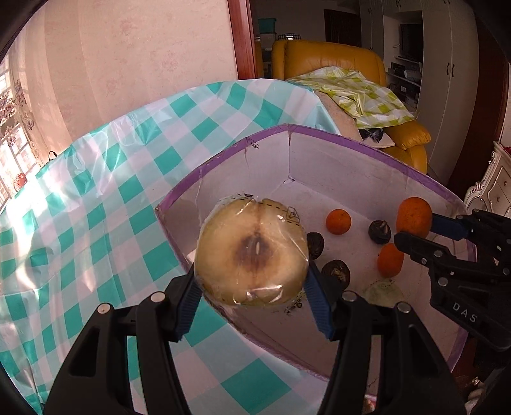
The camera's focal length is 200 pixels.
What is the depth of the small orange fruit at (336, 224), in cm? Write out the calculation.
Real size ≈ 3.6 cm
Edges: (332, 233), (344, 210)
Apparent size = √((344 − 332)² + (233 − 210)²) = 26 px
Distance from the camera = focal length × real size ÷ apparent size = 200 × 3.6 ÷ 26 = 27.7 cm
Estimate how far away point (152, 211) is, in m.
0.34
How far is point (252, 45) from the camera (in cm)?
49.9
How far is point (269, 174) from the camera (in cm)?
32.2
